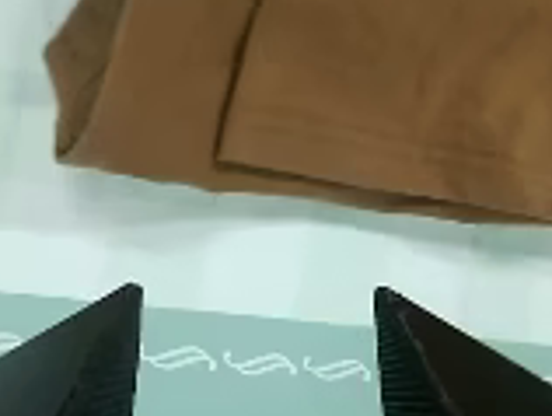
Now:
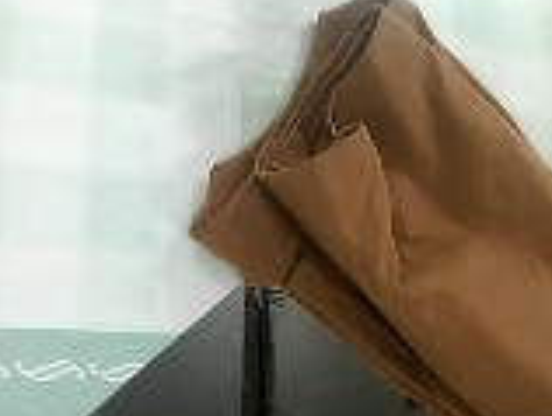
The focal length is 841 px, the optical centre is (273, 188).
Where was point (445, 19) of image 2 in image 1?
out of view
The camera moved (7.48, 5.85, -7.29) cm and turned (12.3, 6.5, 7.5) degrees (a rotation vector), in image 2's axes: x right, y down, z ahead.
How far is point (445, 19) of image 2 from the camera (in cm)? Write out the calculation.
Same point in image 1: out of view, so can't triangulate
Depth: about 53.0 cm
